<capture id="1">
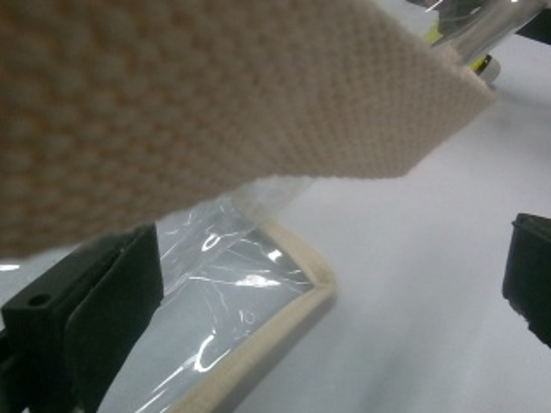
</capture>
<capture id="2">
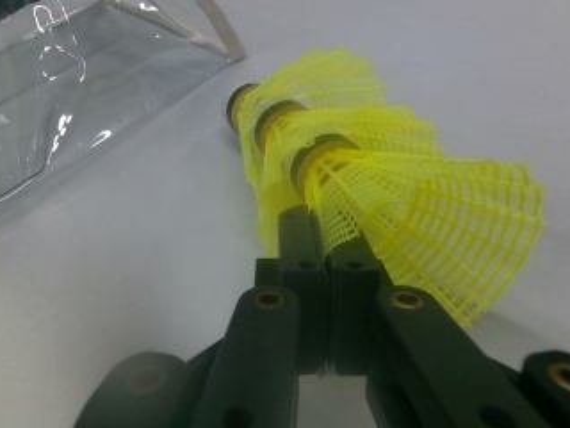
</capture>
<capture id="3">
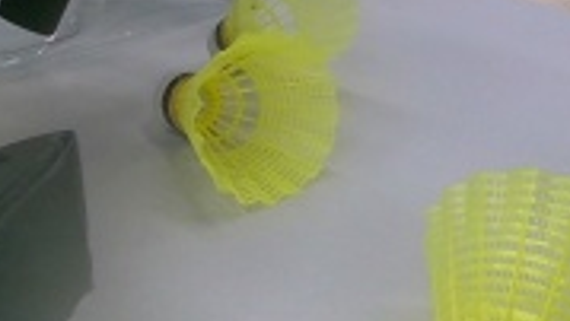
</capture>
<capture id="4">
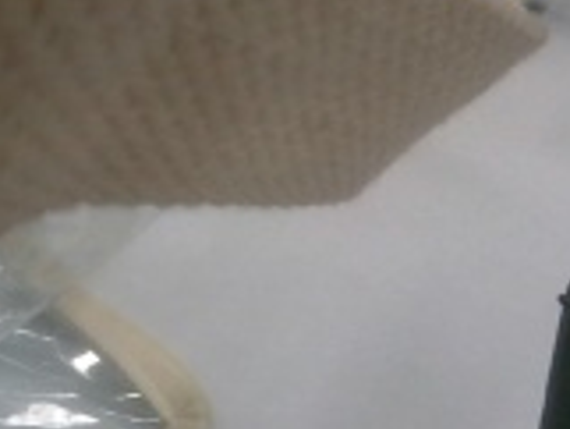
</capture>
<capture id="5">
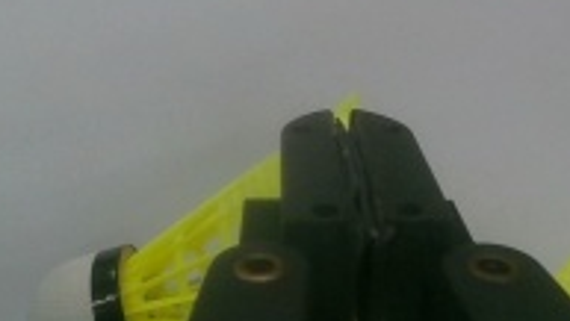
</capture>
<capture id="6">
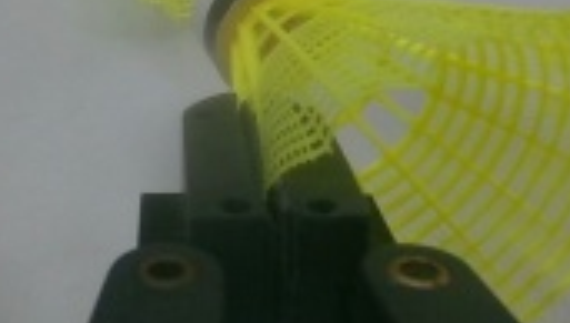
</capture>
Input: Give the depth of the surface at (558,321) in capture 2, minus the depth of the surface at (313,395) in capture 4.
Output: -6.6 cm
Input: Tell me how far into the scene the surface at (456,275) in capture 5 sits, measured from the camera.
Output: 7.3 cm
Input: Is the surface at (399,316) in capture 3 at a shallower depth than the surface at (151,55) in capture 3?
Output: Yes
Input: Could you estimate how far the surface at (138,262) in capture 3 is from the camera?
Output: 23.8 cm
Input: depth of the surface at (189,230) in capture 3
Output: 25.2 cm
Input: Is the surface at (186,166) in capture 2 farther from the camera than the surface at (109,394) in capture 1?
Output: Yes
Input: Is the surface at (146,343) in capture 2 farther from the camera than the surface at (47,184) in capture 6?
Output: No
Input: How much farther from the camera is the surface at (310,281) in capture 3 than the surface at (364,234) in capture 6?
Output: 14.7 cm
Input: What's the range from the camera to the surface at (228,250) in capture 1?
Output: 17.3 cm
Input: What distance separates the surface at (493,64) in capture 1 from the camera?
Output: 34.7 cm
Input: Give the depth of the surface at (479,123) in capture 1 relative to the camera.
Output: 30.5 cm
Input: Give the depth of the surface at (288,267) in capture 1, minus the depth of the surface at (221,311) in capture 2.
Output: 3.0 cm
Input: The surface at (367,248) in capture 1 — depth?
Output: 19.3 cm
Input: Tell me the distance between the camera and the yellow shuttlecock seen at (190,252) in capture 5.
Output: 13.3 cm
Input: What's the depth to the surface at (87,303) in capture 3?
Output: 21.9 cm
